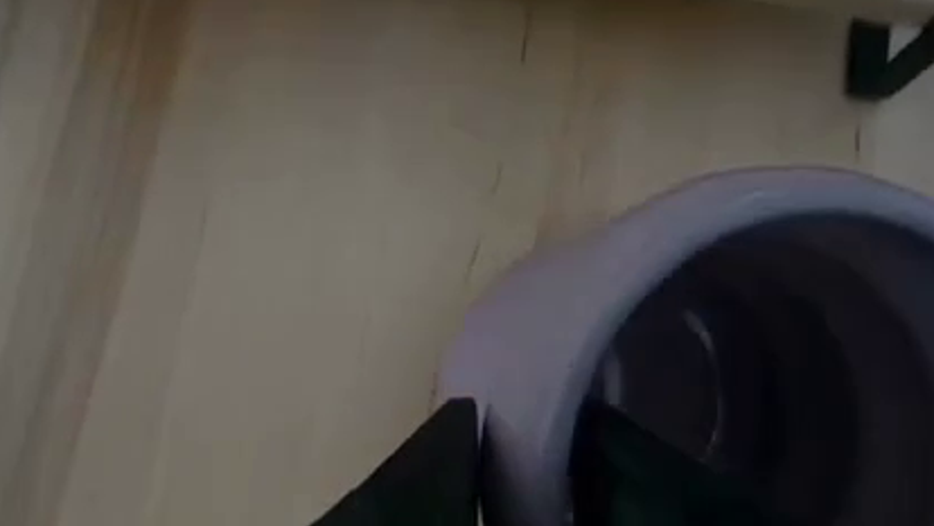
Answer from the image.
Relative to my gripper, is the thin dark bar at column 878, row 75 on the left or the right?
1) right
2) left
1) right

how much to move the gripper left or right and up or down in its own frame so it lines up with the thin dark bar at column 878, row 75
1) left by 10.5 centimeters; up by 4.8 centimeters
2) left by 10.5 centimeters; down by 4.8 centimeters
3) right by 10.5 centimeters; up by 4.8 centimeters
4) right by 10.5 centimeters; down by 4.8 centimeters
3) right by 10.5 centimeters; up by 4.8 centimeters

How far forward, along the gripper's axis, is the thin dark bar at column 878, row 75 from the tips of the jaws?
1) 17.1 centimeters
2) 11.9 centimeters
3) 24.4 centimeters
2) 11.9 centimeters

